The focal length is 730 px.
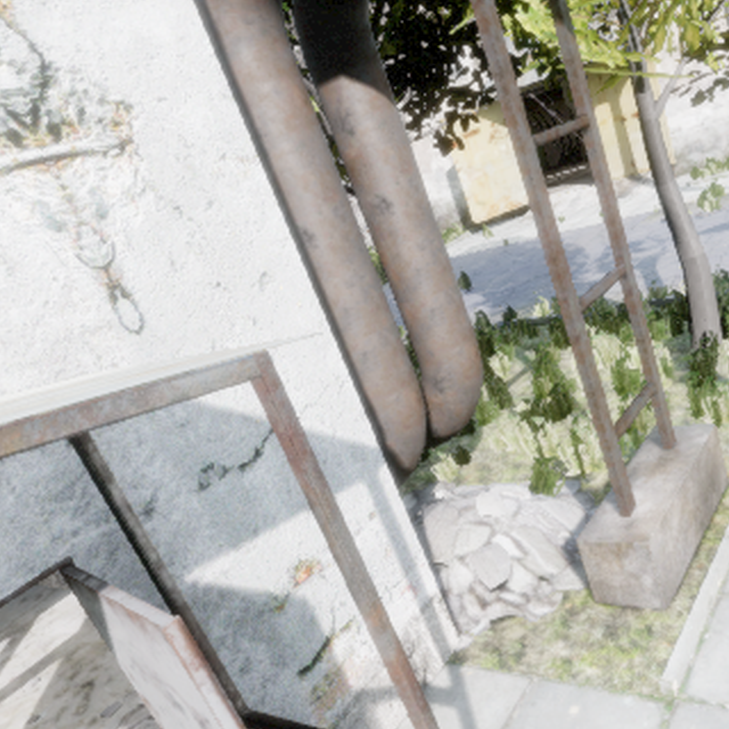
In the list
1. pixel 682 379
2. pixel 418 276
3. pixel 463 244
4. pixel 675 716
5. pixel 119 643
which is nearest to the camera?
pixel 119 643

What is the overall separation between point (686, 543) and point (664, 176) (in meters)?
5.24

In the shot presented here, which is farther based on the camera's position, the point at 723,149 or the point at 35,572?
the point at 723,149

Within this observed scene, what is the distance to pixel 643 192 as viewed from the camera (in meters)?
23.5

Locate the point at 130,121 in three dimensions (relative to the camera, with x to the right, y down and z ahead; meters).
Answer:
(-1.12, -1.20, 4.09)

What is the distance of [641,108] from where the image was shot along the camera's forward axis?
338 inches

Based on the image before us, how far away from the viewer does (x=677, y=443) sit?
18.9ft

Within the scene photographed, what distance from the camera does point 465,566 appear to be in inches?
232

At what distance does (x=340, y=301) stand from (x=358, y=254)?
1.28 feet

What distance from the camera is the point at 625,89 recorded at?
961 inches

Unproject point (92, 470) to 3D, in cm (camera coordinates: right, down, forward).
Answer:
(-120, 50, 361)

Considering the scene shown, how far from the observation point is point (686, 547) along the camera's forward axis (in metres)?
5.12

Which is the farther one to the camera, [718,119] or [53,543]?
[718,119]

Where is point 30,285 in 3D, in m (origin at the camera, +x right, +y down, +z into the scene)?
(-1.44, -0.33, 3.65)

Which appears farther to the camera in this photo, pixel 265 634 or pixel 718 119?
pixel 718 119

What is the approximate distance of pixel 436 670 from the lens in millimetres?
5222

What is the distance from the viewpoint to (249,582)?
4.23 metres

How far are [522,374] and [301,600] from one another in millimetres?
7046

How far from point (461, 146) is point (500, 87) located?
8343 mm

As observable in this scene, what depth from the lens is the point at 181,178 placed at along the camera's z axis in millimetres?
4246

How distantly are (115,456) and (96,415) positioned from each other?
1.77 m

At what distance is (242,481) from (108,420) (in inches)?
86.4

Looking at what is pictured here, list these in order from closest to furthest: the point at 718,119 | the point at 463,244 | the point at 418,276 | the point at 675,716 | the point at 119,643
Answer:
the point at 119,643 < the point at 675,716 < the point at 418,276 < the point at 718,119 < the point at 463,244
